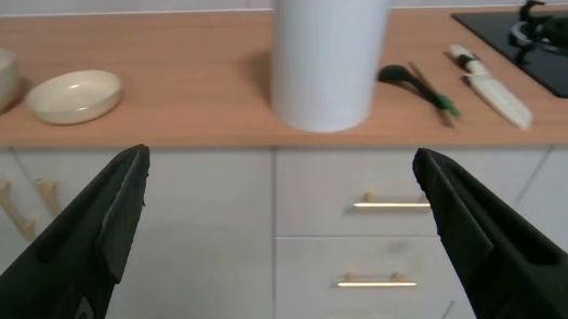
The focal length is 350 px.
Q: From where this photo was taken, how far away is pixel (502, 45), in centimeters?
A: It's roughly 68.3cm from the lens.
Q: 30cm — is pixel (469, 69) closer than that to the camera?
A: no
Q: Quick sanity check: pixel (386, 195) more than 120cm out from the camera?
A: no
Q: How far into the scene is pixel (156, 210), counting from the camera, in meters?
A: Close to 0.548m.
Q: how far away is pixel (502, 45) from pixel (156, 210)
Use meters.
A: The distance is about 0.684m.
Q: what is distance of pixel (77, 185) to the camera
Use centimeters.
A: About 50.7cm.
